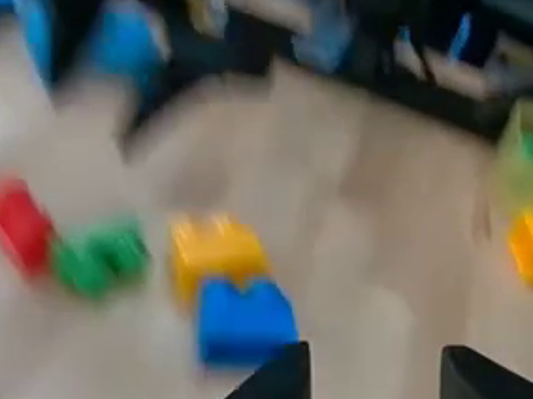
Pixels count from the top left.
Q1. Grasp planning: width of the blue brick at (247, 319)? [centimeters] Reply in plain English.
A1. From the image, the width of the blue brick at (247, 319) is estimated at 6.5 cm.

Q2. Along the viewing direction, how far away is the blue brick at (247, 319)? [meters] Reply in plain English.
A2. Looking through the camera, the blue brick at (247, 319) is about 0.413 m away.

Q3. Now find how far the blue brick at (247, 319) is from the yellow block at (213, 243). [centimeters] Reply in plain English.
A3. The real-world distance between the yellow block at (213, 243) and the blue brick at (247, 319) is approximately 7.1 cm.

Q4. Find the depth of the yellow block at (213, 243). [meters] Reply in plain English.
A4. The distance between the lens and the yellow block at (213, 243) is 0.452 m.

